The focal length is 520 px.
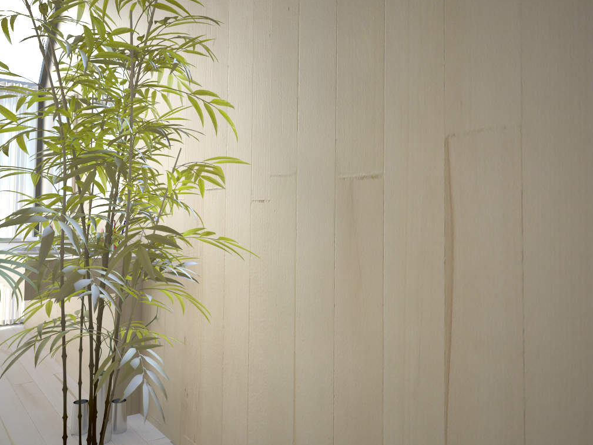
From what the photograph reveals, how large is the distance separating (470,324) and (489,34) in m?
0.60

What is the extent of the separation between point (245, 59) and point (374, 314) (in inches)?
40.9

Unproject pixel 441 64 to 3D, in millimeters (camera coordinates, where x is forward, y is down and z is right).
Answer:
(1153, -356, 326)

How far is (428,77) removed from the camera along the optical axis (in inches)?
46.6

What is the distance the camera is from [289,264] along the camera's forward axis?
1.62 m

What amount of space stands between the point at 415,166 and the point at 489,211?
0.22 m

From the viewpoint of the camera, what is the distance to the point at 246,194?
183 centimetres

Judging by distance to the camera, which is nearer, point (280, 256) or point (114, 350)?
point (114, 350)

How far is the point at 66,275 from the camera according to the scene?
241cm

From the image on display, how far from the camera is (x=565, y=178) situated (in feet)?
3.08

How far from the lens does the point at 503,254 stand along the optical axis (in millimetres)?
1038

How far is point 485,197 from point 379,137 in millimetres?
339

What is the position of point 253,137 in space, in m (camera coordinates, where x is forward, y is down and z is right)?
(1.79, -0.30, -0.15)

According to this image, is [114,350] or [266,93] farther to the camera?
[266,93]

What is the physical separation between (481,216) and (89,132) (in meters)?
0.90

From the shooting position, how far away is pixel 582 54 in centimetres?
91

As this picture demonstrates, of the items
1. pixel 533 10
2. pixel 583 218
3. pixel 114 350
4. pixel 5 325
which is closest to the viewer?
pixel 583 218

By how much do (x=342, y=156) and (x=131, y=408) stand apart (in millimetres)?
1864

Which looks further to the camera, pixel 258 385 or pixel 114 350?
pixel 258 385

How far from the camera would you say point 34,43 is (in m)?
13.4

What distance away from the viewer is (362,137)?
4.46ft

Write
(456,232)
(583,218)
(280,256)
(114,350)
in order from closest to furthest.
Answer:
(583,218)
(456,232)
(114,350)
(280,256)

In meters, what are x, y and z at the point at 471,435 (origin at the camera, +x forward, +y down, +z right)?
(1.10, 0.44, 0.36)
